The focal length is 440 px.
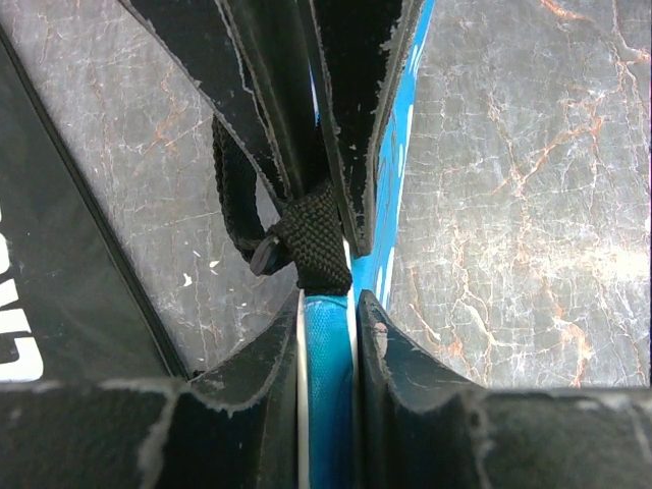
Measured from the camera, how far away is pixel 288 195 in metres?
0.099

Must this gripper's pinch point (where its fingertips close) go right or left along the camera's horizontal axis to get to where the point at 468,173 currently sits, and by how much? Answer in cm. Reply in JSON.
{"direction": "right", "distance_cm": 11.0}

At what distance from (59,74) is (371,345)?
1.481 ft

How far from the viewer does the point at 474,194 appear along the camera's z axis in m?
0.342

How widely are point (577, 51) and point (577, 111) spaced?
2.15 inches

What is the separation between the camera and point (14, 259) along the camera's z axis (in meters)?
0.342

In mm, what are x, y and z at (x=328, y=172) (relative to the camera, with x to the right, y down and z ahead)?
(1, -17, 102)

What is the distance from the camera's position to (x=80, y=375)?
32.2cm

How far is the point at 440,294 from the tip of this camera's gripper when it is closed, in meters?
0.200

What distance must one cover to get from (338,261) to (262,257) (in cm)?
2.0

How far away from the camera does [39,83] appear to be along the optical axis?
0.418m

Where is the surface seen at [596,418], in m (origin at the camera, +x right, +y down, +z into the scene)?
(0.020, 0.013, 0.031)

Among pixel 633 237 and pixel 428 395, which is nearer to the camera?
pixel 428 395

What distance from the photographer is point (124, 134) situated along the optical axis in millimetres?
394

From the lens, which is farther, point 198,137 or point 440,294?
point 198,137

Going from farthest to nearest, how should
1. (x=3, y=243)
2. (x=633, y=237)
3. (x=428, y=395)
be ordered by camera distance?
(x=3, y=243) > (x=633, y=237) > (x=428, y=395)

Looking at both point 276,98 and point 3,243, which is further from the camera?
point 3,243

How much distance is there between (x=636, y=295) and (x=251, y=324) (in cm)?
28.6

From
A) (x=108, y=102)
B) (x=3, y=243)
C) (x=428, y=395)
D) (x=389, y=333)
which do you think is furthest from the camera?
(x=108, y=102)

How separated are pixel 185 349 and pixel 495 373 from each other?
23.4 centimetres

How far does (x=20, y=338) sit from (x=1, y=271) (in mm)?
55

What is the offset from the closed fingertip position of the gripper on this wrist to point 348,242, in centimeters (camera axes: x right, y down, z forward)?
(0.3, -1.9, -3.7)

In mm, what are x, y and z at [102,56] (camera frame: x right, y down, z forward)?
(-209, -176, 415)

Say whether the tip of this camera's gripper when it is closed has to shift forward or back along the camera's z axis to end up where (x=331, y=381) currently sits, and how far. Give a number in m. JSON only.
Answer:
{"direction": "back", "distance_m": 0.050}

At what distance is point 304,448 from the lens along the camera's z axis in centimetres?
9.4

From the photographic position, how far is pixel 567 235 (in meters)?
0.326

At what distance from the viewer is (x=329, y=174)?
0.102 m
